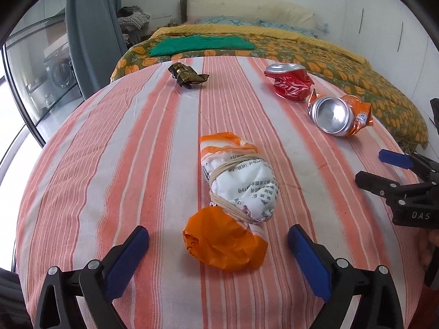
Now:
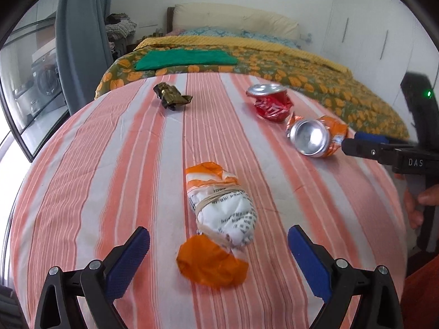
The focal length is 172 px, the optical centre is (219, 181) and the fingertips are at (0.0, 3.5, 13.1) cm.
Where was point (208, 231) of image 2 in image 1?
[223, 203]
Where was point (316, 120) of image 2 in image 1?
[337, 98]
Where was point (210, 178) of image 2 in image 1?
[226, 145]
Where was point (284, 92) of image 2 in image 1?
[304, 70]
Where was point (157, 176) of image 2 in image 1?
[169, 148]
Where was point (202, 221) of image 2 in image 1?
[216, 191]
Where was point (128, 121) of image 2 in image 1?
[142, 100]
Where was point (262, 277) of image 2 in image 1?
[282, 261]
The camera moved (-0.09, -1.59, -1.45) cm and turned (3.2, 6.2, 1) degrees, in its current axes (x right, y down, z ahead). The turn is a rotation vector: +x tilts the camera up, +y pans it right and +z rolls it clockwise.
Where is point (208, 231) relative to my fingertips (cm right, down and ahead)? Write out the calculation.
In image 1: (223, 203)
Lens distortion: too large to triangulate
Estimated depth ~ 11.1 cm
Right of the camera = (x - centre x) * depth / focal length = (208 - 219) * 11.1 / 172 = -0.7 cm
Down from the camera = (y - centre y) * depth / focal length = (231 - 181) * 11.1 / 172 = 3.2 cm
From the fingertips = (right, down, depth) - fingertips = (-0.7, 3.2, 11.1) - (0.0, 3.5, 13.1) = (-0.7, -0.3, -2.0) cm
Is that point where the fingertips would close? yes
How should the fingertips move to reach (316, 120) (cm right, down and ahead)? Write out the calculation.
In image 1: (337, 98)
Lens distortion: too large to triangulate
Estimated depth ~ 19.1 cm
Right of the camera ~ 12.8 cm
Down from the camera ~ -8.1 cm
From the fingertips = (right, down, depth) - fingertips = (12.8, -8.1, 19.1) - (0.0, 3.5, 13.1) = (12.8, -11.6, 6.0) cm
Is that point where the fingertips would close? no
